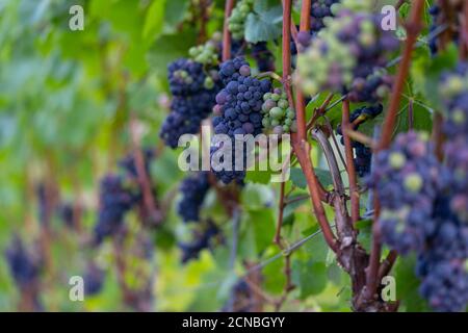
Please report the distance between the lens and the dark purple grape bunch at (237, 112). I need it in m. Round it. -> 1.4 m
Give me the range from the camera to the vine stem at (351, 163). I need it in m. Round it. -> 1.3 m
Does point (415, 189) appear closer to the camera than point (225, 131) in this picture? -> yep
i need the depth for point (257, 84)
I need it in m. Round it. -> 1.4 m
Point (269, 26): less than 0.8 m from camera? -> nope
